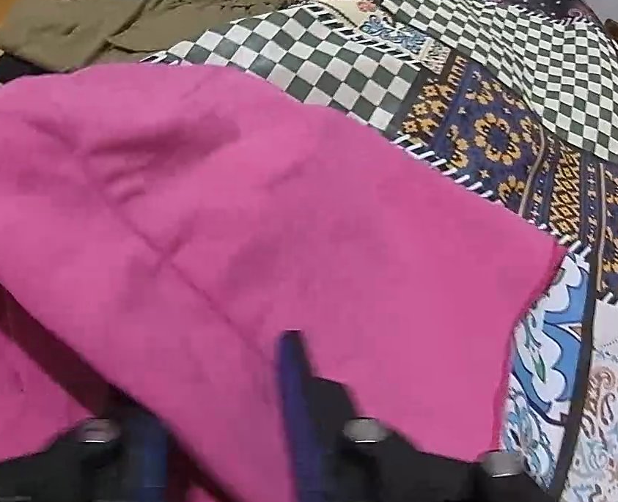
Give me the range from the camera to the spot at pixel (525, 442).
Around 0.189 m.
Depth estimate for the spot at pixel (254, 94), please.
Approximately 0.213 m.
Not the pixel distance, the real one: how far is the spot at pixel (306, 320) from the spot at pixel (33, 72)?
My estimate is 0.421 m.
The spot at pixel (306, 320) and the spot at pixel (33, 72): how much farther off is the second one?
That's about 0.231 m.
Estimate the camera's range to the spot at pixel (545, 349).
0.244 m.
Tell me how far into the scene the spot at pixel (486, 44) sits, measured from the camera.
The camera is 0.373 m from the spot at pixel (486, 44).
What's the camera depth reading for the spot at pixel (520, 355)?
I'd say 0.221 m.
